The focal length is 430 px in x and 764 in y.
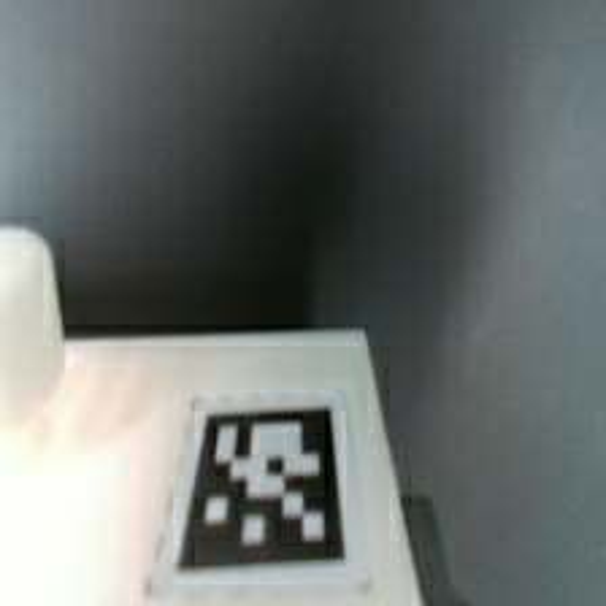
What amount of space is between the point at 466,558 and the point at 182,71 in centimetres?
10.7

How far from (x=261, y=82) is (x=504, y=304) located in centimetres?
6.9

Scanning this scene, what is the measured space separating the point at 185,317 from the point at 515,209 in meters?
0.084

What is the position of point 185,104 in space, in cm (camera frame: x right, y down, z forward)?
(-2.8, -2.5, 9.7)

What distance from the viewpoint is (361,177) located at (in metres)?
0.103

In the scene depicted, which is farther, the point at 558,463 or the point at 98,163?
the point at 558,463

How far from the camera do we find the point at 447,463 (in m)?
0.119

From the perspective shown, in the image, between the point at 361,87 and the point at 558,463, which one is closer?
the point at 361,87

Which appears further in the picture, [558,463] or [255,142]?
[558,463]

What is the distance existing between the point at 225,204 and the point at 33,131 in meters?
0.043

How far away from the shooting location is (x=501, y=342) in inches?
4.45

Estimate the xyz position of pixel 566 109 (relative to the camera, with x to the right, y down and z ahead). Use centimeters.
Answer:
(6.3, -2.6, 10.3)

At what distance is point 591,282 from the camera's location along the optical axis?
0.112 metres

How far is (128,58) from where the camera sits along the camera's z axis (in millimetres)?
95

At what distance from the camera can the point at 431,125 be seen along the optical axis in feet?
0.335

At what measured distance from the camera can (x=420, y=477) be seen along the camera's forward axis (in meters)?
0.119

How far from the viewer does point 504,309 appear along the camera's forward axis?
0.112m

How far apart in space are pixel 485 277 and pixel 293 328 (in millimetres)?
50

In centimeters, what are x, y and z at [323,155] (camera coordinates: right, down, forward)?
(0.4, -1.9, 10.1)

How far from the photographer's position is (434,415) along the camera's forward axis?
116 millimetres
